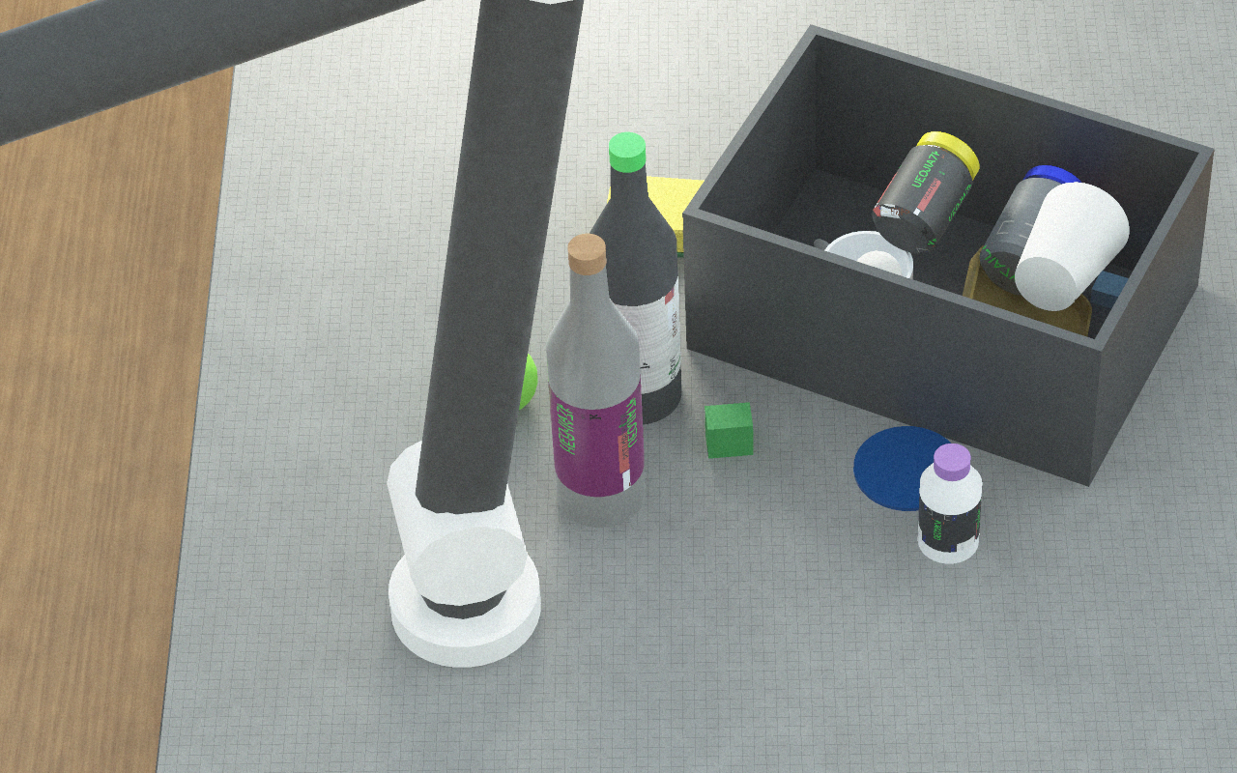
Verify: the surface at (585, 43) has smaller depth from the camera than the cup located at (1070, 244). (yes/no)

no

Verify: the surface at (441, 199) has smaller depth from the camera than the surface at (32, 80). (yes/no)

no

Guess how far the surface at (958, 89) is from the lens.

3.23 m

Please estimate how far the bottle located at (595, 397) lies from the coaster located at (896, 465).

0.30 m

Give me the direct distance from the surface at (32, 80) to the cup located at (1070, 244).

0.96 m

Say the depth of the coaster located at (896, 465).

3.15 m

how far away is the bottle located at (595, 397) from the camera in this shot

3.00 m

